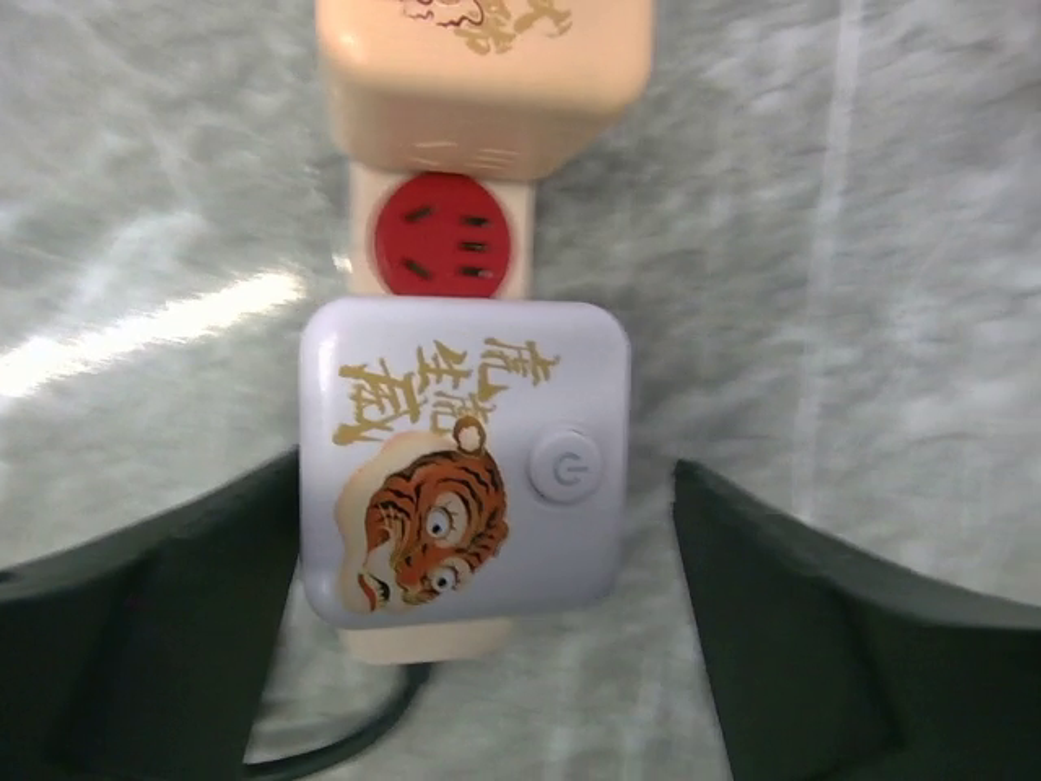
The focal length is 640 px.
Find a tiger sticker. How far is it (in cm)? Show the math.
Pixel: (420, 513)
Edges: (395, 436), (436, 597)
Size in pixels = sqrt((436 - 395)**2 + (597 - 436)**2) = 166 px
Physical size ~ 2.9 cm
Depth = focal length * physical size / size in pixels = 640 * 2.9 / 166 = 11.2 cm
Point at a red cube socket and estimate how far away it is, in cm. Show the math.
Pixel: (443, 243)
Edges: (373, 235), (509, 235)
Size in pixels = 509 - 373 = 136 px
Physical size ~ 3.5 cm
Depth = focal length * physical size / size in pixels = 640 * 3.5 / 136 = 16.5 cm
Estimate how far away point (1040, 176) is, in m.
0.233
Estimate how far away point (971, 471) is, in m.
0.239
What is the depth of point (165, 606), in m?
0.088
